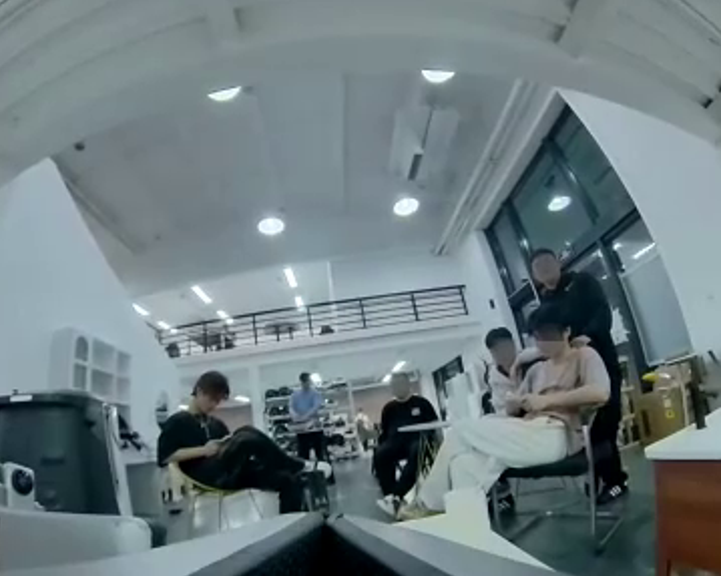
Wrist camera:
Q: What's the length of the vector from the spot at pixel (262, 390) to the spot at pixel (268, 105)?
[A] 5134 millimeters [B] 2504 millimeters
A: [A]
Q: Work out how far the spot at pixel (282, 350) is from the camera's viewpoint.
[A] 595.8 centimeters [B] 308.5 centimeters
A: [A]
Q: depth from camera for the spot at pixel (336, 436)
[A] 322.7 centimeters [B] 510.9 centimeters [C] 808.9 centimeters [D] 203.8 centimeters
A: [B]
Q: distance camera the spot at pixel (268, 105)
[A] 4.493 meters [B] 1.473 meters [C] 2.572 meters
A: [A]
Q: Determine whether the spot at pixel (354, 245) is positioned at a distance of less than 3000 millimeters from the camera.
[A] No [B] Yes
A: [A]
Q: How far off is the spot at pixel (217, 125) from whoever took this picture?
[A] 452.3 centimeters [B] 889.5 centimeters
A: [A]
